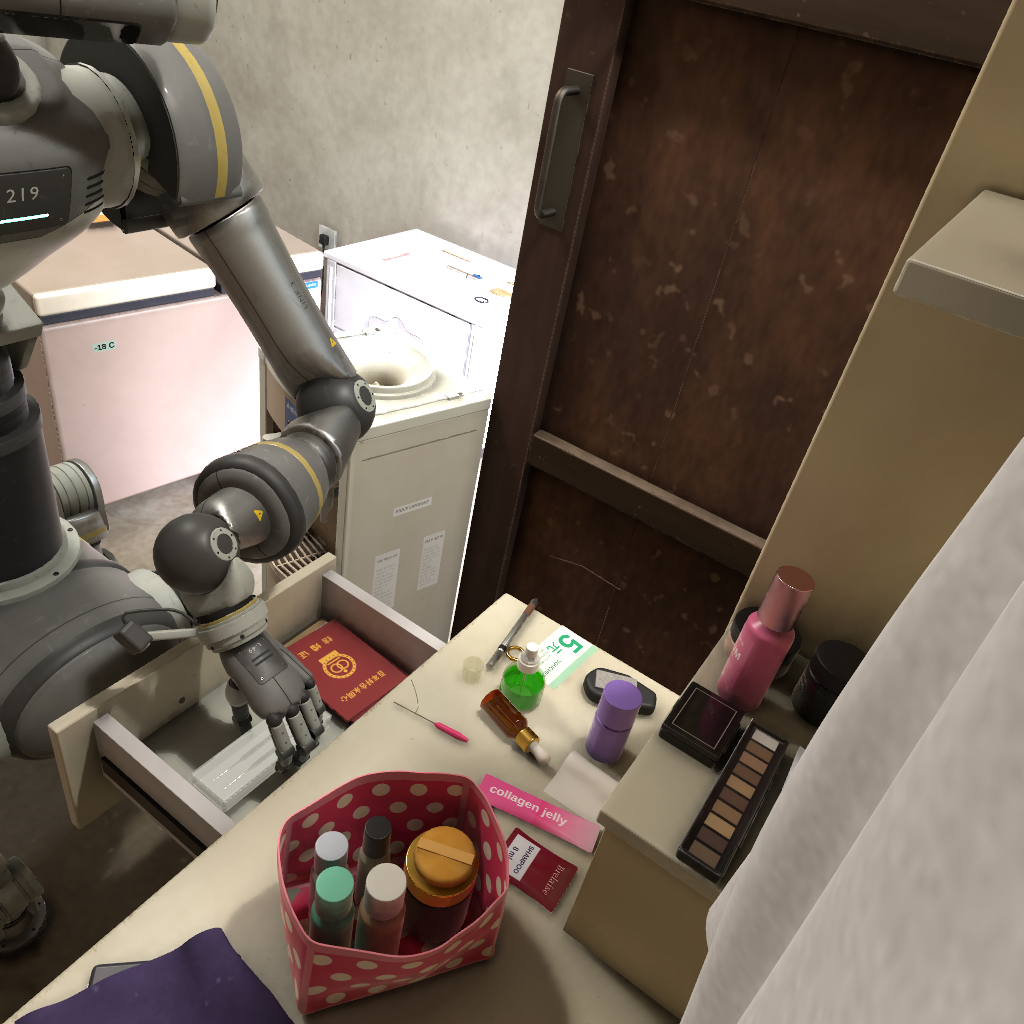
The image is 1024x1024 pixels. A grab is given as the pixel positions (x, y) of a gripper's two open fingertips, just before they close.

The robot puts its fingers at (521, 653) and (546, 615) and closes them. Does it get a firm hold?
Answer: No

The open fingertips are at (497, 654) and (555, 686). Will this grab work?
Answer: Yes

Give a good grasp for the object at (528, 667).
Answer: [[504, 664], [548, 676]]

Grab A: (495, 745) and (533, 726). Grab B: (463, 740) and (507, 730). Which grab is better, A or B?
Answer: A

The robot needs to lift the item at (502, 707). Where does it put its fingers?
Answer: [[497, 745], [532, 725]]

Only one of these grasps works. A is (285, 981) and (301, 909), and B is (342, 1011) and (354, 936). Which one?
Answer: B

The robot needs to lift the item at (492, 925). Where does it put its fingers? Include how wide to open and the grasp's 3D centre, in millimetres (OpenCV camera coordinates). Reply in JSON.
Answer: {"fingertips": [[393, 1000], [395, 951]], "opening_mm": 29, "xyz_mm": [-74, 291, 507]}

